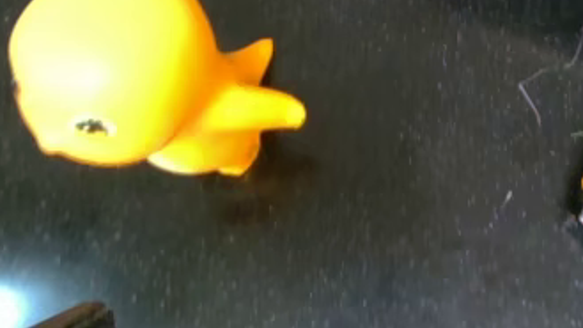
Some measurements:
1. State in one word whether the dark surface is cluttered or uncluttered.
Uncluttered
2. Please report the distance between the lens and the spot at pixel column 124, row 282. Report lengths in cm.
30.2 cm
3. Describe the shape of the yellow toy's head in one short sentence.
The head is large and rounded.
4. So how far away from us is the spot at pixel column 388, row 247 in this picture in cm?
28.8 cm
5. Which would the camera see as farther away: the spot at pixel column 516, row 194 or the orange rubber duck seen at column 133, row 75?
the spot at pixel column 516, row 194
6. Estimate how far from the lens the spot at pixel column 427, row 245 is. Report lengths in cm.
28.5 cm
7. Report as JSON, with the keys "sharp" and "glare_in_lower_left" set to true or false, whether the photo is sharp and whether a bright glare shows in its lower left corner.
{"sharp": false, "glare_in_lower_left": true}
